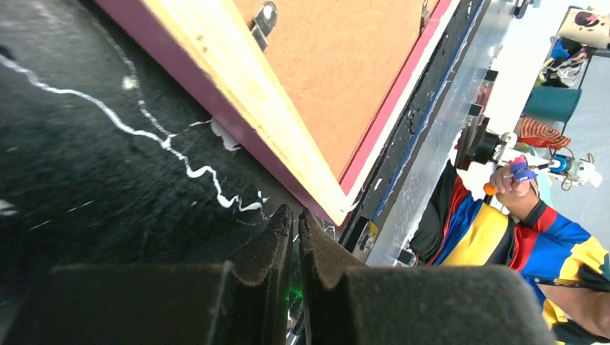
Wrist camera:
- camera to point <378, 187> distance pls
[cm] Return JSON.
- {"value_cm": 32.5}
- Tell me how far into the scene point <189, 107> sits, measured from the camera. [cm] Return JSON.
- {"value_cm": 9.1}
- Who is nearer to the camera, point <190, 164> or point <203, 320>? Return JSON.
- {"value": "point <203, 320>"}
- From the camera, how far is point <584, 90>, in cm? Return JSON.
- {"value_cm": 223.6}
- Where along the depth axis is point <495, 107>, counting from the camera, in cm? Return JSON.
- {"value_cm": 112.8}
